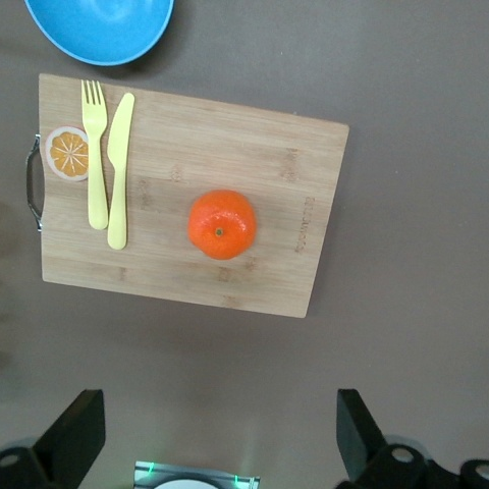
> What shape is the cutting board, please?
Roughly rectangular
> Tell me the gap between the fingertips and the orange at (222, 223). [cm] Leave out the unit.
25.3
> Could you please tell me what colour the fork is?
Pale yellow
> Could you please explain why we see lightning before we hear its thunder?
Light travels through air far faster than sound does, so the flash reaches us first.
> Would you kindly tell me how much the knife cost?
I'm sorry, but the photo doesn't show how much the knife cost.
